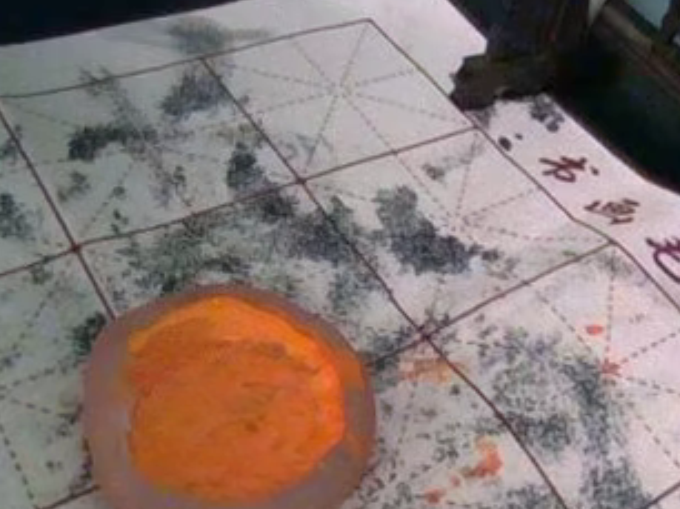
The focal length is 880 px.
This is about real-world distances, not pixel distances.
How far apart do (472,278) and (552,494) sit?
0.102 m

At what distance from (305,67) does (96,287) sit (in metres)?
0.169

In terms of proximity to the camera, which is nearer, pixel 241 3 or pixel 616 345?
pixel 616 345

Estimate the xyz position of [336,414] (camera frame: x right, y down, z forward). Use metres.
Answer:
(-0.001, 0.053, 0.290)

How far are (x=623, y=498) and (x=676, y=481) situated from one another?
0.022 meters

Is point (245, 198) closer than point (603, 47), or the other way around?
point (245, 198)

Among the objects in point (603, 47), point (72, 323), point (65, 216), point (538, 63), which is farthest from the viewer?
point (603, 47)

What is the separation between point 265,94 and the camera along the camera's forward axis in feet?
1.422

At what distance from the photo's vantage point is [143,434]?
28.2 centimetres

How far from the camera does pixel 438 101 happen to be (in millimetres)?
442

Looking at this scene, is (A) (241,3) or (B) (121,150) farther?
(A) (241,3)

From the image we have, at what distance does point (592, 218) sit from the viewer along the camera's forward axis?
1.267 ft

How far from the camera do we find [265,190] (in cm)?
38.7

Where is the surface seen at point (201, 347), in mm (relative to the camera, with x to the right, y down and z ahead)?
(-47, 33, 309)

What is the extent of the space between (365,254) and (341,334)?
57 millimetres

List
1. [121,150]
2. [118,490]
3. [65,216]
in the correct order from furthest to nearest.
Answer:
[121,150] → [65,216] → [118,490]

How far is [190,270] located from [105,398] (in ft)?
0.245

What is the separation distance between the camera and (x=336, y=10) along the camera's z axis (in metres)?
0.490

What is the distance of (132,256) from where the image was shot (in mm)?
353

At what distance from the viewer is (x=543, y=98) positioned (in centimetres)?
45.0

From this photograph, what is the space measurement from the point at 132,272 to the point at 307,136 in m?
0.110

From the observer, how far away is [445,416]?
12.09 inches

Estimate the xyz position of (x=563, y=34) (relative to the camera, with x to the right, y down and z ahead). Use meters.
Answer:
(0.108, -0.106, 0.422)
